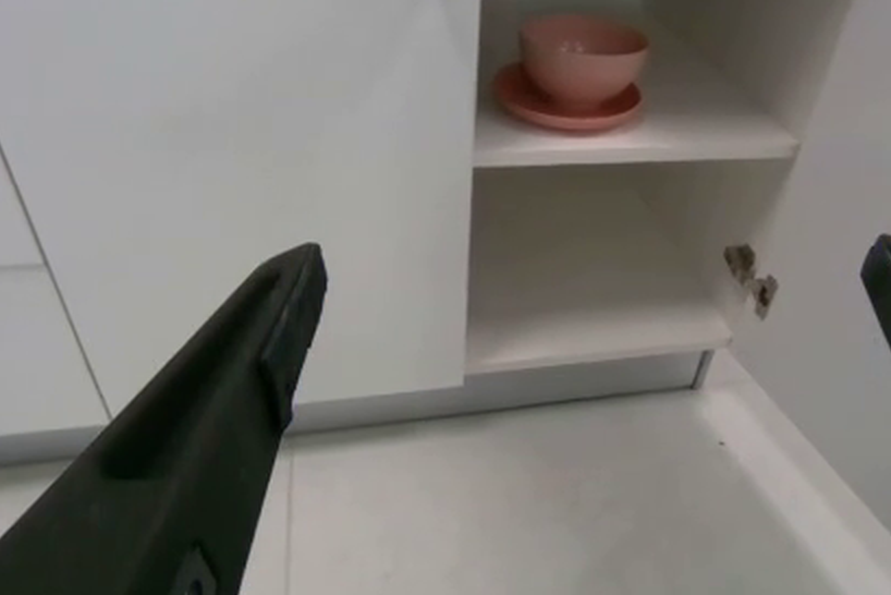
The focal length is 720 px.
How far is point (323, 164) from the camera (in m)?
0.618
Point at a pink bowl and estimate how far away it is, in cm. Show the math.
Location: (597, 57)
Edge pixels: (523, 62), (643, 62)
Size in the image = 643 - 523 = 120 px
Actual size ≈ 12.2 cm
Distance from the camera = focal length · actual size / size in the image = 720 · 12.2 / 120 = 73.2 cm
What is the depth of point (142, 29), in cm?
51.9
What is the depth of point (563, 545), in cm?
80.3
